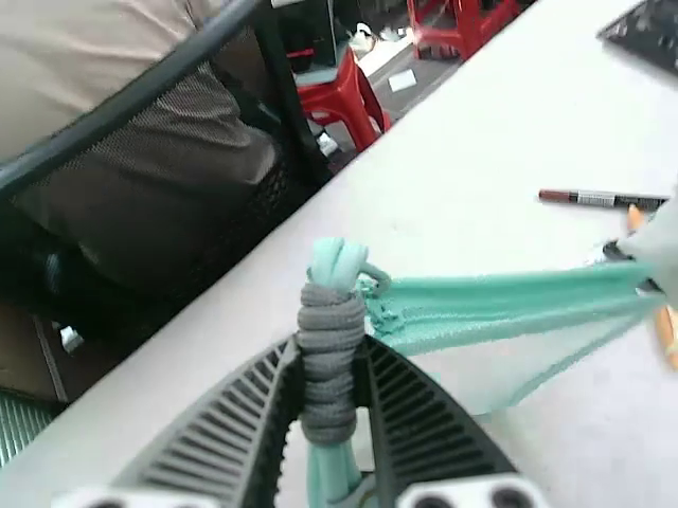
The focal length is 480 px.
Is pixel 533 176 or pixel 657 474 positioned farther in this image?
pixel 533 176

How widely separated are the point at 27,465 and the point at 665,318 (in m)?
0.64

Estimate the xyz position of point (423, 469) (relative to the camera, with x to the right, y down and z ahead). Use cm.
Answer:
(1.5, 3.7, 8.4)

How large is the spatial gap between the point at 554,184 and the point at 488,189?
0.06 m

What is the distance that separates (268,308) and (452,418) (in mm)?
427

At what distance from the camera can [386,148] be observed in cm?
58.1

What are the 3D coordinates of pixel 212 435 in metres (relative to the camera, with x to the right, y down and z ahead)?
(-0.024, 0.034, 0.091)

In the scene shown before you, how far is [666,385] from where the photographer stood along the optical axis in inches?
12.45

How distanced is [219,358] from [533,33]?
53.1 centimetres

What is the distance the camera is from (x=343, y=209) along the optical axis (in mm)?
550

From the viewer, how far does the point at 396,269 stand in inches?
18.37

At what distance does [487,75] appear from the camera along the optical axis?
578 millimetres

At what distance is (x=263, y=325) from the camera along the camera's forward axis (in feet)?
1.64

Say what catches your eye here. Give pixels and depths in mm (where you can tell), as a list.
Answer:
- mesh chair (160,189)
- marker (604,198): 413 mm
- teal mesh pouch (498,308)

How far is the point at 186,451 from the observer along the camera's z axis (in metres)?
0.09

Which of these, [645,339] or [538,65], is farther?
[538,65]

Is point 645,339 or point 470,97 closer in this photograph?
point 645,339

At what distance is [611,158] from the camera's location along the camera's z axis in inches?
17.25
